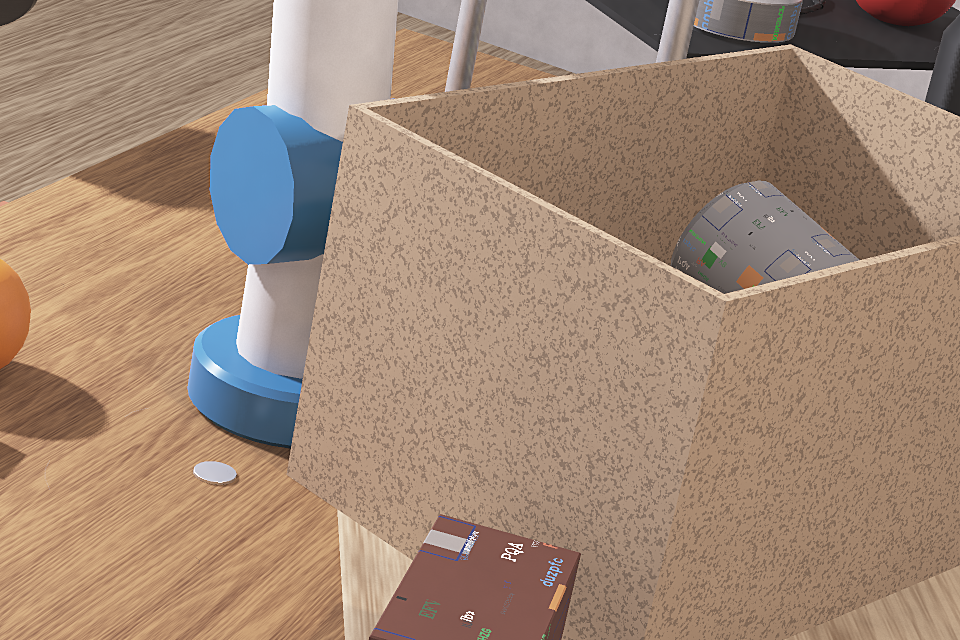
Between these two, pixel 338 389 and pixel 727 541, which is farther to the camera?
pixel 338 389

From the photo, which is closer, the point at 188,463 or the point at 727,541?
the point at 727,541

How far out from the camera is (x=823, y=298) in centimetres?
115.1

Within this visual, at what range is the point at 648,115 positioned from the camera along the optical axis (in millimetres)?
1425

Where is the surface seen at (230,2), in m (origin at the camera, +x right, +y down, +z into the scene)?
(-0.524, -0.667, 5.022)

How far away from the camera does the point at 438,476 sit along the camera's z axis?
1246 millimetres

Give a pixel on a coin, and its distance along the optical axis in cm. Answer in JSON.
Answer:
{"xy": [215, 473], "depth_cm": 131.6}

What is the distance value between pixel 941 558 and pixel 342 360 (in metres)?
0.364

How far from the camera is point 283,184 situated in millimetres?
1300

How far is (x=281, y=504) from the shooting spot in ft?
4.269

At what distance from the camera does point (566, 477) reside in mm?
1181

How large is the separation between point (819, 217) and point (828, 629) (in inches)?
12.77

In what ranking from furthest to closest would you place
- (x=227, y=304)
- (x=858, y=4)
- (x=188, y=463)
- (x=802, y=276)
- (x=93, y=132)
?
1. (x=93, y=132)
2. (x=858, y=4)
3. (x=227, y=304)
4. (x=188, y=463)
5. (x=802, y=276)

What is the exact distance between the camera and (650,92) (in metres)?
1.417

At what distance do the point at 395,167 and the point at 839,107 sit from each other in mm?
374

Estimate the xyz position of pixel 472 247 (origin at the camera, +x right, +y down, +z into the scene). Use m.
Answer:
(-0.004, -0.036, 1.200)

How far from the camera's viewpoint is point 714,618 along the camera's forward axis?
1.204 meters

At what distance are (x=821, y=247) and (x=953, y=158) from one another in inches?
7.34
